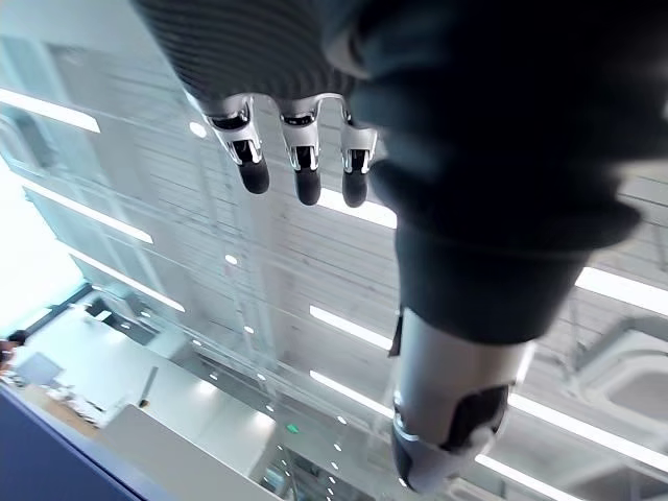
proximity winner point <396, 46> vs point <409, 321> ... point <396, 46>
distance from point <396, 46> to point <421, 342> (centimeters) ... 10
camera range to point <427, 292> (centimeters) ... 8
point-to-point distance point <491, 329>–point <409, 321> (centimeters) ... 5
